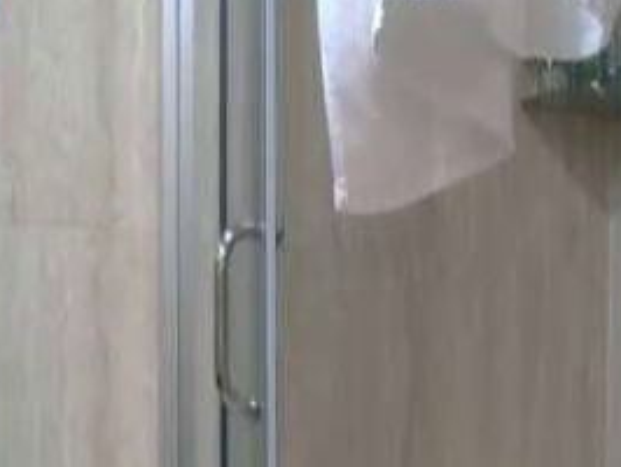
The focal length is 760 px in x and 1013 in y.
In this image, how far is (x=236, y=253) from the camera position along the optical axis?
824mm

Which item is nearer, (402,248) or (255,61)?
(255,61)

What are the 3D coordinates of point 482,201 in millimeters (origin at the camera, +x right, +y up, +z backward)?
(317, 45, -1377)

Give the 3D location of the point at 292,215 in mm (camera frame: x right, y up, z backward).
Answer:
(-22, 20, -1290)

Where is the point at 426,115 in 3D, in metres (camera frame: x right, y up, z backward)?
(0.088, 0.065, -0.569)

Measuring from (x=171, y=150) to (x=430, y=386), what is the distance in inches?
20.43

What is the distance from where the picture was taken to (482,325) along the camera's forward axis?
4.453 ft

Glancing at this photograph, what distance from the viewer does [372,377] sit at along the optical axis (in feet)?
4.26

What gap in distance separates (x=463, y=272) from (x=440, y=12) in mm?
878

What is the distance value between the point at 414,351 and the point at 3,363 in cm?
63.8

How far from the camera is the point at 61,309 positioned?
1.18 meters

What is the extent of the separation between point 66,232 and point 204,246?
0.20 m

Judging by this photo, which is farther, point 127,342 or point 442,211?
point 442,211

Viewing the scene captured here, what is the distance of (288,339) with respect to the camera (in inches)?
49.76

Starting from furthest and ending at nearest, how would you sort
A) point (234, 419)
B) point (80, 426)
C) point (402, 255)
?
point (402, 255), point (80, 426), point (234, 419)

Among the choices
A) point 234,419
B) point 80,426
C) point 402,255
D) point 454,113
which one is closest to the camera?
point 454,113

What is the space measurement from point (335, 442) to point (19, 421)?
0.47 meters

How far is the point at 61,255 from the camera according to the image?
1.19 metres

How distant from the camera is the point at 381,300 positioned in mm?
1317

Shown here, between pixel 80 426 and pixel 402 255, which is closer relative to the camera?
pixel 80 426

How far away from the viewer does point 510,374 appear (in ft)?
4.46

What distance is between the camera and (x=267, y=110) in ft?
2.66
